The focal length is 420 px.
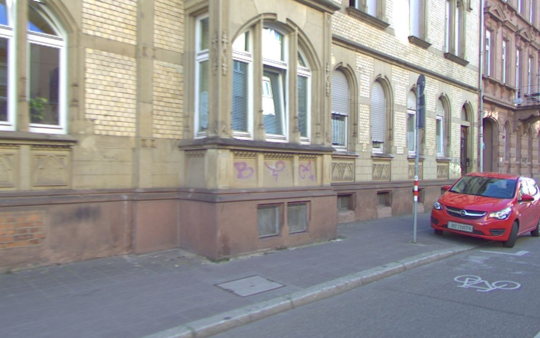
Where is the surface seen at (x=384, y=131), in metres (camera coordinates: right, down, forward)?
(3.39, -1.10, 13.30)

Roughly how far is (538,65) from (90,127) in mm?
26333

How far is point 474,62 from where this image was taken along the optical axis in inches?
716

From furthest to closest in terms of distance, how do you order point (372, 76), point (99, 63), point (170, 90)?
1. point (372, 76)
2. point (170, 90)
3. point (99, 63)

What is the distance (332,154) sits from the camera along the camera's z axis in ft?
35.8

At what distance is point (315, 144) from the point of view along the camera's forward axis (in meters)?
8.43

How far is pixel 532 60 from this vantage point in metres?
24.4

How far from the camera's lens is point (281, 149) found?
778cm

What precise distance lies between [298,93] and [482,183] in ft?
18.9

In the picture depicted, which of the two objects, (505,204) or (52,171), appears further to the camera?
(505,204)

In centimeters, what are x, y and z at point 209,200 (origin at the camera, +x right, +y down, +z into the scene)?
(-98, 47, 661)

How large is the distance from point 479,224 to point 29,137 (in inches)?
341

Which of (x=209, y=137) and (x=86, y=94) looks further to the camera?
(x=209, y=137)

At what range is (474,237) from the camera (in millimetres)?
10184

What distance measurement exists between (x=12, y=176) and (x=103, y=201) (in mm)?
1338

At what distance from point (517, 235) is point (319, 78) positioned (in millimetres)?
5130

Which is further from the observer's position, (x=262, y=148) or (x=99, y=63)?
(x=262, y=148)

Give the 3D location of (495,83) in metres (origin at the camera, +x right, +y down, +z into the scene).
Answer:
(9.84, -3.63, 20.21)

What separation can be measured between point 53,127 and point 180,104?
7.05 feet

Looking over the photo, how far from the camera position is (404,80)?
13664mm

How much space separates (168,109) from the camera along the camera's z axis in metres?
7.05

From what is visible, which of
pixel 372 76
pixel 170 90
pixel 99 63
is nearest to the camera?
pixel 99 63

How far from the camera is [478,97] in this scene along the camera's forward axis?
18.6 metres
